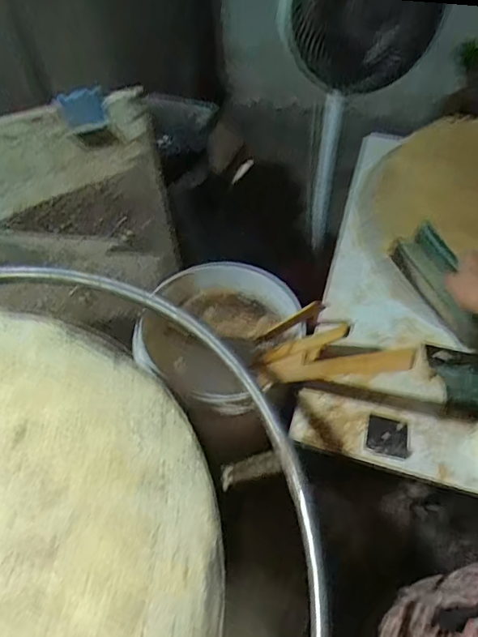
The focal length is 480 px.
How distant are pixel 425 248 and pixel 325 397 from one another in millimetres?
267

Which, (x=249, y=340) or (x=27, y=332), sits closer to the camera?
(x=27, y=332)

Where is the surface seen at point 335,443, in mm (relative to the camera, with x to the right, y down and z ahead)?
(139, 180, 690)

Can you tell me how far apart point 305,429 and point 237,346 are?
233 mm

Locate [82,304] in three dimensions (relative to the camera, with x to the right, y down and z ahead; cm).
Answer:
(-32.7, -3.0, 100.0)

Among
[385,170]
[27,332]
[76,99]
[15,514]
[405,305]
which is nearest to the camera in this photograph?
[15,514]

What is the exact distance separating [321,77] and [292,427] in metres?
0.73

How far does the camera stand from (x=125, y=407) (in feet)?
1.76

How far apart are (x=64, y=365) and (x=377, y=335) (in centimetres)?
50.1

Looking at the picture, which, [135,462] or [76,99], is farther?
[76,99]

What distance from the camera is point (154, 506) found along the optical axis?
18.63 inches

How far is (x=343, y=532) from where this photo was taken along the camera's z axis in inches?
49.92

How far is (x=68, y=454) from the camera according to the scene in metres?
0.51

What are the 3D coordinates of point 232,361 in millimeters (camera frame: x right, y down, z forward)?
(-9, 54, 603)

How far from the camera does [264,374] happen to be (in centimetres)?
77.5

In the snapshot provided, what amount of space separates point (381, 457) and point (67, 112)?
70.8 cm

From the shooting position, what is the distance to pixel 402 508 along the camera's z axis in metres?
1.24

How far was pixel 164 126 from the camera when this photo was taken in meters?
0.98

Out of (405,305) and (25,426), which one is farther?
(405,305)

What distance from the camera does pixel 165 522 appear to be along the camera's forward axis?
1.519 ft

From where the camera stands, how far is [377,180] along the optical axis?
3.250 feet

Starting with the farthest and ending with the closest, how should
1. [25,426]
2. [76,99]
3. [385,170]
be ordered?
[385,170] > [76,99] > [25,426]

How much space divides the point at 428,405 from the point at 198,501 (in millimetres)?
420
